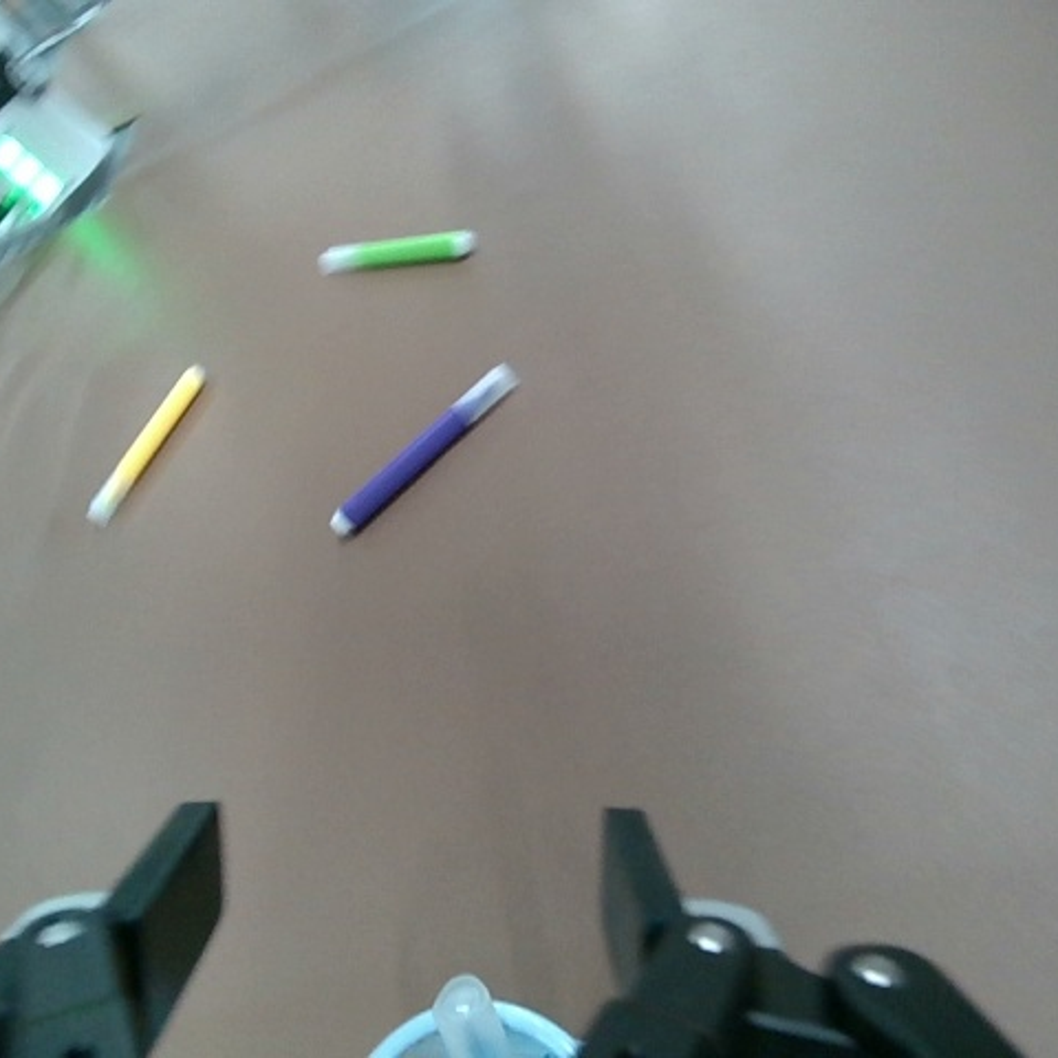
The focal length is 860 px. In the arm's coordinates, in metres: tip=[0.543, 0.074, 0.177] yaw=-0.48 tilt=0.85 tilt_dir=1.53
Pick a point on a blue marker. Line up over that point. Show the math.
Blue marker: pixel (353, 516)
Going straight down, the gripper lands at: (670, 974)
Gap right in the image ≈ -0.142 m
Gap up in the image ≈ 0.243 m
Image right, in the arm's axes = (cos(yaw), sin(yaw)) = (cos(-0.48), sin(-0.48)) = (0.887, -0.462)
Image up, in the arm's axes = (-sin(yaw), cos(yaw)) = (0.462, 0.887)
Move = gap right × image right + gap up × image up = -0.142 × (0.887, -0.462) + 0.243 × (0.462, 0.887) = (-0.014, 0.281) m
New position = tip + move = (0.543, 0.074) + (-0.014, 0.281) = (0.529, 0.355) m
Length of the move = √((-0.014)² + 0.281²) = 0.281 m
Lined up to begin with (within 0.02 m)? 0.281 ≥ 0.02, so no
